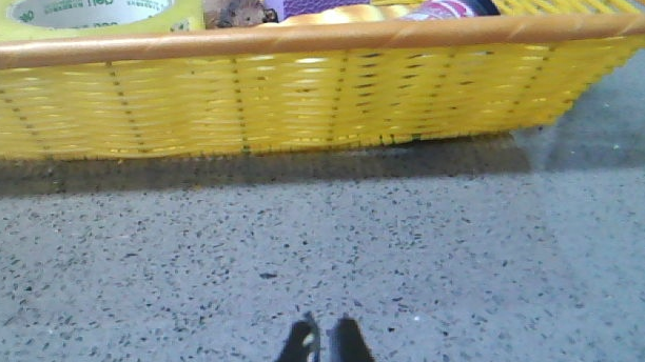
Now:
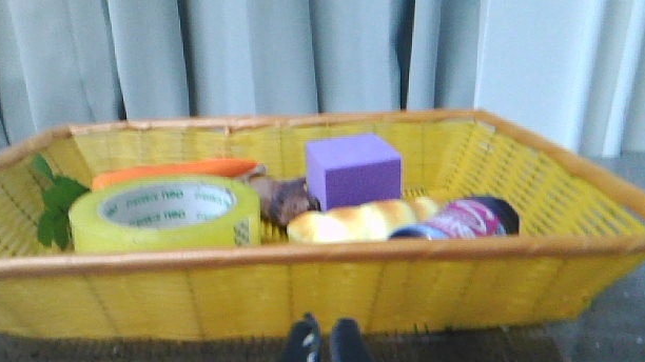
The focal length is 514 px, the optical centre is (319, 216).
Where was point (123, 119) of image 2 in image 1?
out of view
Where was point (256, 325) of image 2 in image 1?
[204, 138]
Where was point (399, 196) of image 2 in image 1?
[368, 2]
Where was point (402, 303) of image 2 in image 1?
[366, 107]
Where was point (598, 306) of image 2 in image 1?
[575, 117]
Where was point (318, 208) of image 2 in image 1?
[275, 20]
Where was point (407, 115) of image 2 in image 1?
out of view
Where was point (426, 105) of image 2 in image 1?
out of view
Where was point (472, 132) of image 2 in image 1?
out of view
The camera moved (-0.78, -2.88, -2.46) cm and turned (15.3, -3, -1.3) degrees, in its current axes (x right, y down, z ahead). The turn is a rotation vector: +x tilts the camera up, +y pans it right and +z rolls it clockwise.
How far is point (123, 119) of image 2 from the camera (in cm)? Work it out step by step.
In image 1: out of view, so can't triangulate
Depth: about 63.9 cm
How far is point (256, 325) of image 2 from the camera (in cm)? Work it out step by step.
In image 1: (204, 138)
Lens distortion: small
Without the rotation = (204, 138) rotated by (-15.3, 3, 1.3) degrees = (233, 274)
Disparity in y = 274 - 325 = -51 px
Pixels from centre = 274 - 216 = 58 px
Depth = (focal length * move down - pixels from centre * move ahead) / disparity = (514 * (-2.88) - 58 * (-2.46)) / (-51) = (-1480.32 - (-142.68)) / (-51) = -1337.64 / (-51) = 26.2 cm
